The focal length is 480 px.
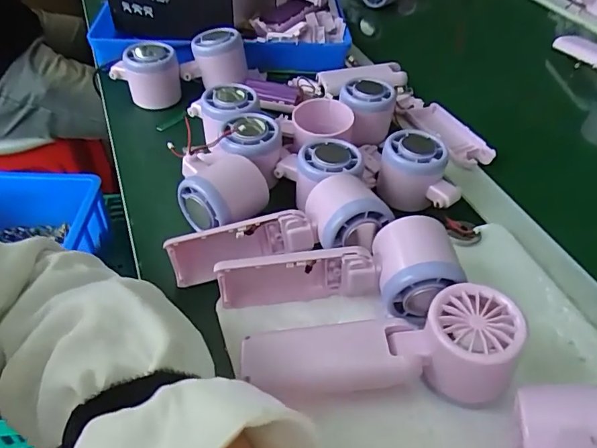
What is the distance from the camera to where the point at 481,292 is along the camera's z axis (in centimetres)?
28.4

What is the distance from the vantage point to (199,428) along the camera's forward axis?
15.9 cm

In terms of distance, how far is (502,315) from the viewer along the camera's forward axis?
0.892 ft

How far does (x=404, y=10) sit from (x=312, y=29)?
1.200ft

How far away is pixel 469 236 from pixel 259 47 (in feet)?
1.09

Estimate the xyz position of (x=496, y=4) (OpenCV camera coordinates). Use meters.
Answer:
(0.430, -0.477, 1.033)

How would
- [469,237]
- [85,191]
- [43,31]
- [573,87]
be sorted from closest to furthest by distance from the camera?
[469,237] < [573,87] < [85,191] < [43,31]

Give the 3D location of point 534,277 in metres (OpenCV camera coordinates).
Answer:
(0.180, 0.041, 0.362)

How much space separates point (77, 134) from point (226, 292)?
2.314ft

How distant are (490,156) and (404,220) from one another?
195 mm

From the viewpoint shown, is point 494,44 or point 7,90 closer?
point 7,90

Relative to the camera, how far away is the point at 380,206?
0.34 meters

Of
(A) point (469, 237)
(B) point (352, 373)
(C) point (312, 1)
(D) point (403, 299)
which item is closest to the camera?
(B) point (352, 373)

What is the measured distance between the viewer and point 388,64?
56.0cm

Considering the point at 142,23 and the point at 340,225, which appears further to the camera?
the point at 142,23

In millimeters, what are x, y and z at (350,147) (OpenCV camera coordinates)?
(44, -65, 406)

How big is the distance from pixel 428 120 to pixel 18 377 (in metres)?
0.44

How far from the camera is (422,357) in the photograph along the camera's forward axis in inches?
10.99

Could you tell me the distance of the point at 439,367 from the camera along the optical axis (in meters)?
0.28

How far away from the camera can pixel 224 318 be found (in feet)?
1.13

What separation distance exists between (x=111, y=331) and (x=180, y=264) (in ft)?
0.43

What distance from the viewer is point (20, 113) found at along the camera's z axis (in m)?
0.83

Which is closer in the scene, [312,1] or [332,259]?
[332,259]
